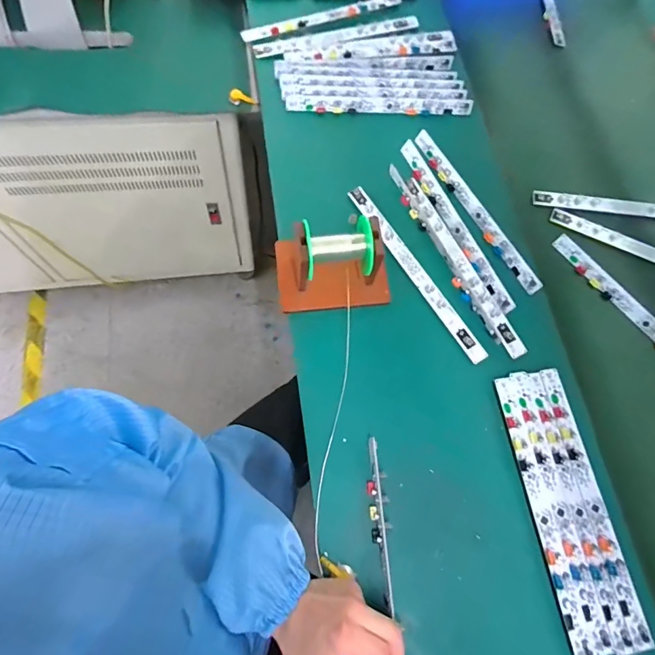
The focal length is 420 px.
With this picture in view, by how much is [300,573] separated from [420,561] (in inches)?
5.31

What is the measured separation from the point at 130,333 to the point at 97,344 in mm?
90

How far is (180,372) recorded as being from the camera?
1271mm

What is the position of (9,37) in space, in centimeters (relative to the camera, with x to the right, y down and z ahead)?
(-52.8, -48.2, 69.7)

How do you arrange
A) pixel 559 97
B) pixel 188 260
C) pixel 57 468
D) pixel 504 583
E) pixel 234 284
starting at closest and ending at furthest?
pixel 57 468 → pixel 504 583 → pixel 559 97 → pixel 188 260 → pixel 234 284

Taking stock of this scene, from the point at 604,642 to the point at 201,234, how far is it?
102.2 centimetres

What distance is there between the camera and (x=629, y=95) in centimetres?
73.8

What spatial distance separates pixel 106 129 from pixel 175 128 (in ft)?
0.380

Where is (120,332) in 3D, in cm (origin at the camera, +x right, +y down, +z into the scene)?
(-59.7, 1.5, 121.0)

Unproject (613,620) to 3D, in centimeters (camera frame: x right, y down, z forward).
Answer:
(28.9, 29.6, 42.4)

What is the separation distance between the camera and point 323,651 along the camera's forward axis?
357 mm

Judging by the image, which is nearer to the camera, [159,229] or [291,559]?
[291,559]

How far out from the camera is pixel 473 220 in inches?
23.73

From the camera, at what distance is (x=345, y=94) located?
2.133 feet

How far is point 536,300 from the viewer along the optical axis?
1.832 feet

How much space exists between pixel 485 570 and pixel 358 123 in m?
0.629

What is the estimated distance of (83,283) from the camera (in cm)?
113.9

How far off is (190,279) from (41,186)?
47.2 cm

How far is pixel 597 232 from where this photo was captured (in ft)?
2.017

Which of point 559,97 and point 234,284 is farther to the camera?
point 234,284

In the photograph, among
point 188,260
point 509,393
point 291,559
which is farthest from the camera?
point 188,260

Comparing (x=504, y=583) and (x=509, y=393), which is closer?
(x=504, y=583)

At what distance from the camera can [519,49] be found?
0.768 metres
